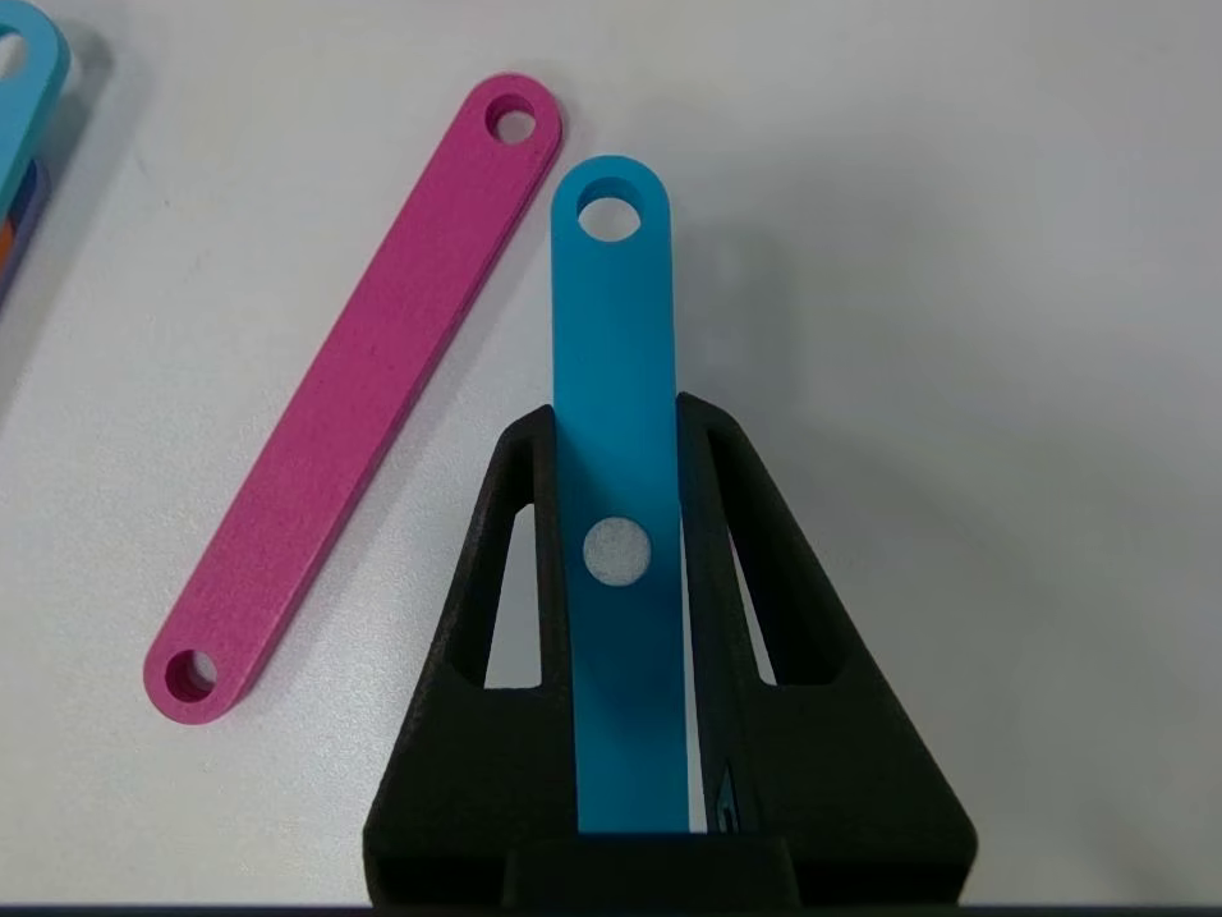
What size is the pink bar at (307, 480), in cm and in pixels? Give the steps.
Physical span ≈ 12.7 cm
Edge pixels: (171, 718), (535, 82)
Span in the image = sqrt((535 - 171)^2 + (718 - 82)^2) = 733 px
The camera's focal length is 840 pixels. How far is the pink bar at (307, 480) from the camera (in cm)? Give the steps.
Depth = focal length * physical span / span in the image = 840 * 12.7 / 733 = 14.6 cm
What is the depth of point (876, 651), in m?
0.147
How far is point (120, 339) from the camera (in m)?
0.154
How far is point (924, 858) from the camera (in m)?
0.067
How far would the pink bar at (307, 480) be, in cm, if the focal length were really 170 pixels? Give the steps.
Depth = focal length * physical span / span in the image = 170 * 12.7 / 733 = 2.9 cm
